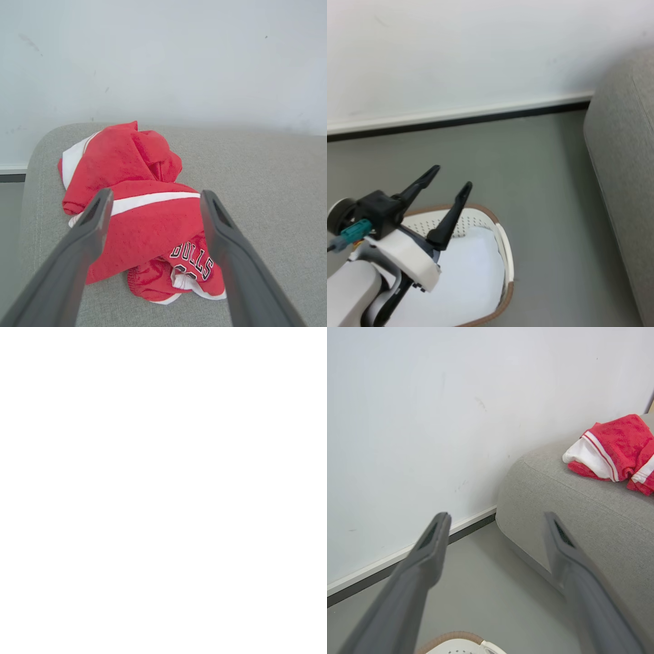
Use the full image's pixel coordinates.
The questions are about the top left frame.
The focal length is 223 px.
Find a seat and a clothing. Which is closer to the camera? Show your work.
Seat: pixel (301, 204), depth ~ 43.3 cm
Clothing: pixel (141, 217), depth ~ 21.4 cm
Compare the depths: 21.4 < 43.3
Closer: clothing
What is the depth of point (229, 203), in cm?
38.7
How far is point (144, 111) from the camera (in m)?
0.600
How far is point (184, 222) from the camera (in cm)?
22.3
